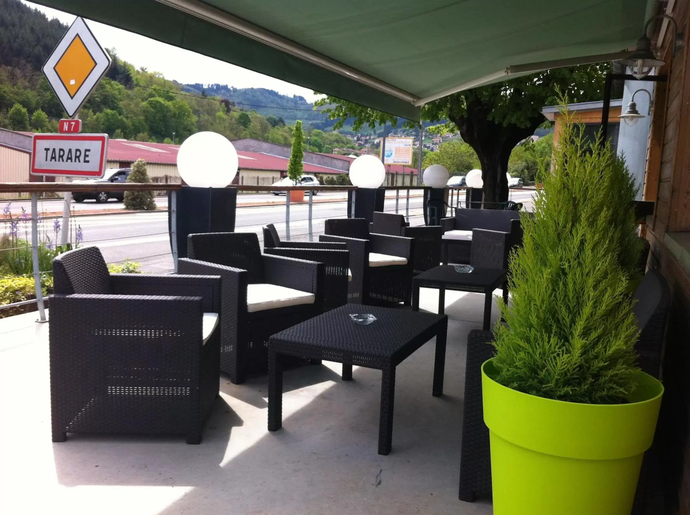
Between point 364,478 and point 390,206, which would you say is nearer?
point 364,478

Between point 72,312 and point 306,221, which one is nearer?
point 72,312

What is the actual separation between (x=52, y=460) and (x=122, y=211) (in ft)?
75.5

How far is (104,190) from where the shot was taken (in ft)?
12.4

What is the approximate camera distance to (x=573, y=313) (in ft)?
5.04

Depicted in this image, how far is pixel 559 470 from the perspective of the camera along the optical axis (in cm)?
147

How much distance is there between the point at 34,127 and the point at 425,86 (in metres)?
59.9

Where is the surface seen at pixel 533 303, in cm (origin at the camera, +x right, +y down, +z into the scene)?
(51, 12, 158)

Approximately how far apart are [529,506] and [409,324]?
140 centimetres

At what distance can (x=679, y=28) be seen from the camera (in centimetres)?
340

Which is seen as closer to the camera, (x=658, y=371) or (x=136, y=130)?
(x=658, y=371)

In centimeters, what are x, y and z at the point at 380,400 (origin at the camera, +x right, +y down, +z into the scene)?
(17, 69, 285)

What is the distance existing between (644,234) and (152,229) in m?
14.1

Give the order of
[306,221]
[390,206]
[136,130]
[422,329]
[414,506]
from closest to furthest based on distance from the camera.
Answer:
1. [414,506]
2. [422,329]
3. [306,221]
4. [390,206]
5. [136,130]

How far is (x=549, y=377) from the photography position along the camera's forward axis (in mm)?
1516

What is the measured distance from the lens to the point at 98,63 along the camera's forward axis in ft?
16.3

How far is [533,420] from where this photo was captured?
147 centimetres

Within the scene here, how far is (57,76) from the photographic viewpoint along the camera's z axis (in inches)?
202

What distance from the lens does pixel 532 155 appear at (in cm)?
2058

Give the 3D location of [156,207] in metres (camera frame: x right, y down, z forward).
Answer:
(-8.49, -2.23, 26.53)

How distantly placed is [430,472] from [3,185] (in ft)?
9.53

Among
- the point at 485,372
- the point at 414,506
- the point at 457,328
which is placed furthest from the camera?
the point at 457,328

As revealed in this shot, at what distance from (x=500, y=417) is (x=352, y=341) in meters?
1.10
